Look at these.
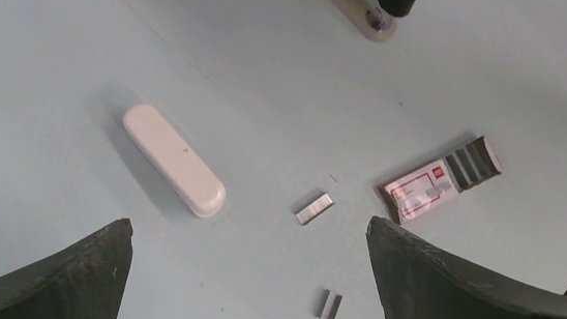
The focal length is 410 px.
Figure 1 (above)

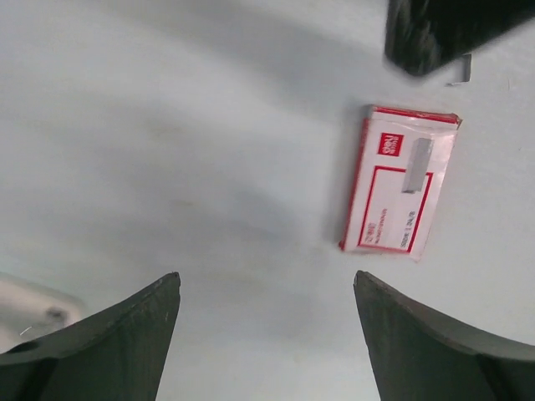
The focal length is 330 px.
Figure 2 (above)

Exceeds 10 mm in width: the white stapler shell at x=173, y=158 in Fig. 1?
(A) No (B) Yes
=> B
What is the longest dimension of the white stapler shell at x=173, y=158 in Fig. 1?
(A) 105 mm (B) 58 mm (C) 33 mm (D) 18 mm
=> A
